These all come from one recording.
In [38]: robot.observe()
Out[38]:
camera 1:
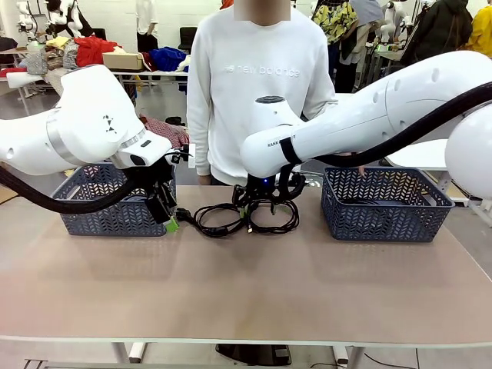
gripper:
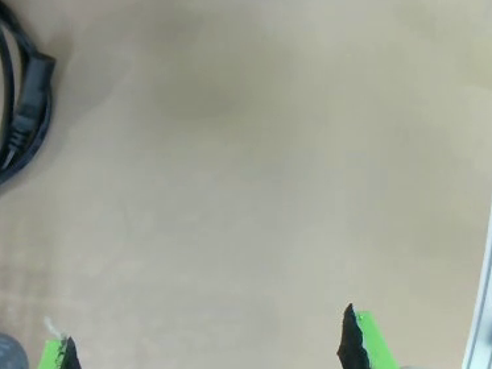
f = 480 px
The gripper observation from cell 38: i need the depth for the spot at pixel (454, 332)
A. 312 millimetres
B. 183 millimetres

A. 312 millimetres

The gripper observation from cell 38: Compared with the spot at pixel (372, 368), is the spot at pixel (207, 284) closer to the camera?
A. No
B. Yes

A. No

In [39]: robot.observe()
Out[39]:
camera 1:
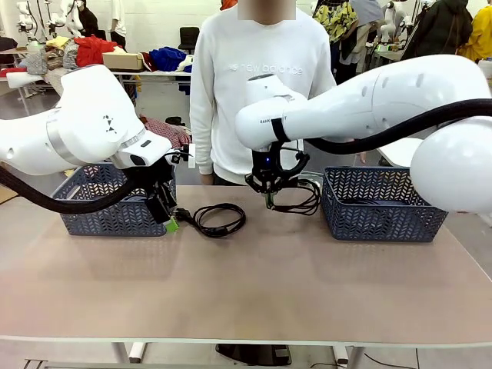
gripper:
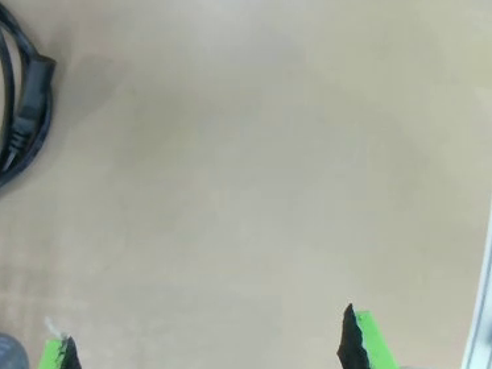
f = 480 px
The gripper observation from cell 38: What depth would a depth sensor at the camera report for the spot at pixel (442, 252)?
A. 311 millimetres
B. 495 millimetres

A. 311 millimetres

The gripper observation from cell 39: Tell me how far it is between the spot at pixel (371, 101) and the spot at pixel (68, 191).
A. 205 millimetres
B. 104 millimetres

A. 205 millimetres

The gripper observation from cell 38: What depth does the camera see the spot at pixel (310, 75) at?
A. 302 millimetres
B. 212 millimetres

A. 302 millimetres

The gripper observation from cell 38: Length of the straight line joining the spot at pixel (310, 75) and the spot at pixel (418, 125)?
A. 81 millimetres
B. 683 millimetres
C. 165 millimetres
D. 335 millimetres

A. 81 millimetres

